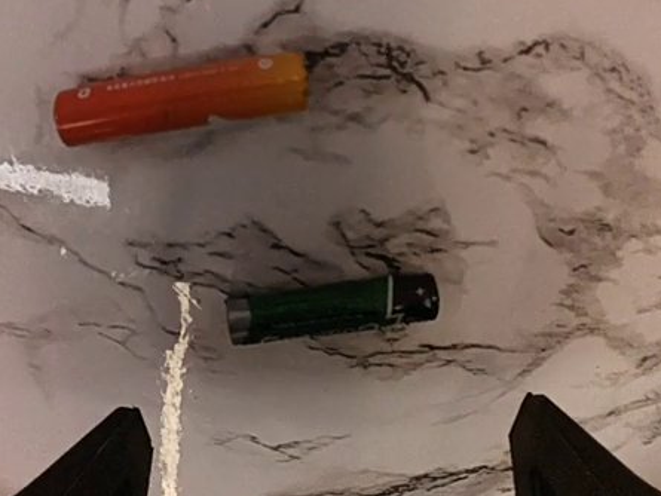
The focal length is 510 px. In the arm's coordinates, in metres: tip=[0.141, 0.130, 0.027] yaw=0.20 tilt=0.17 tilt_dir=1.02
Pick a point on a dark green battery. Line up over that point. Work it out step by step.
Dark green battery: at (330, 308)
Spot straight below the gripper: (321, 369)
Gap right in the image ≈ 0.001 m
Gap up in the image ≈ 0.023 m
Image right, in the arm's axes = (cos(yaw), sin(yaw)) = (cos(0.20), sin(0.20)) = (0.980, 0.199)
Image up, in the arm's axes = (-sin(yaw), cos(yaw)) = (-0.199, 0.980)
Move = gap right × image right + gap up × image up = 0.001 × (0.980, 0.199) + 0.023 × (-0.199, 0.980) = (-0.004, 0.023) m
Target = tip + move = (0.141, 0.130) + (-0.004, 0.023) = (0.137, 0.153) m
Distance to move = √((-0.004)² + 0.023²) = 0.023 m
Lined up to begin with (within 0.02 m)? 0.023 ≥ 0.02, so no
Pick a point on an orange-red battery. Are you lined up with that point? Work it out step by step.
Orange-red battery: at (181, 97)
Spot straight below the gripper: (321, 369)
Gap right in the image ≈ -0.024 m
Gap up in the image ≈ 0.065 m
Image right, in the arm's axes = (cos(yaw), sin(yaw)) = (cos(0.20), sin(0.20)) = (0.980, 0.199)
Image up, in the arm's axes = (-sin(yaw), cos(yaw)) = (-0.199, 0.980)
Move = gap right × image right + gap up × image up = -0.024 × (0.980, 0.199) + 0.065 × (-0.199, 0.980) = (-0.036, 0.059) m
Target = tip + move = (0.141, 0.130) + (-0.036, 0.059) = (0.105, 0.189) m
Distance to move = √((-0.036)² + 0.059²) = 0.069 m
Lined up (within 0.02 m)? 0.069 ≥ 0.02, so no
